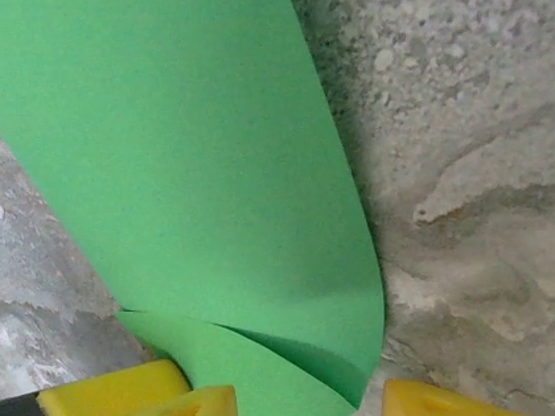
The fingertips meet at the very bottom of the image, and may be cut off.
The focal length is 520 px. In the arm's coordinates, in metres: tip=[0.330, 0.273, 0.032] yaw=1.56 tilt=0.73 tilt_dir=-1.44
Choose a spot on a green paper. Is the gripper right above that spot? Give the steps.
Green paper: pixel (120, 32)
Where the gripper would land: (357, 362)
Gap right in the picture ≈ -0.046 m
Gap up in the picture ≈ 0.060 m
Picture right, in the arm's axes = (cos(yaw), sin(yaw)) = (cos(1.56), sin(1.56)) = (0.011, 1.000)
Picture up, in the arm's axes = (-sin(yaw), cos(yaw)) = (-1.000, 0.011)
Move = gap right × picture right + gap up × picture up = -0.046 × (0.011, 1.000) + 0.060 × (-1.000, 0.011) = (-0.061, -0.045) m
New position = tip + move = (0.330, 0.273) + (-0.061, -0.045) = (0.269, 0.228) m
Distance to move = √((-0.061)² + (-0.045)²) = 0.076 m
Lined up (within 0.02 m)? 0.076 ≥ 0.02, so no
